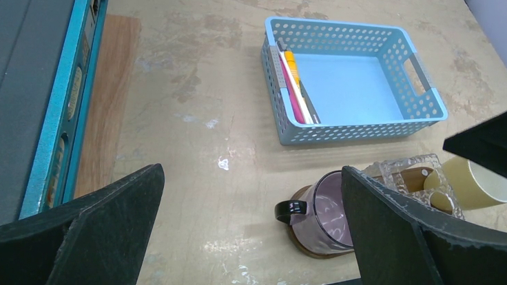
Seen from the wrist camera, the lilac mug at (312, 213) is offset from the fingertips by 5.8 centimetres to the right.
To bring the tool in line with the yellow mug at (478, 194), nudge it right.
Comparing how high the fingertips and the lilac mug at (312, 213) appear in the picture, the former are higher.
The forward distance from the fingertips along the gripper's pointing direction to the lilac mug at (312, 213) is 6.2 centimetres.
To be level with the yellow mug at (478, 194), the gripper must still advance 10.9 centimetres.
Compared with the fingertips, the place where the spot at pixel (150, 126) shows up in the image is higher.
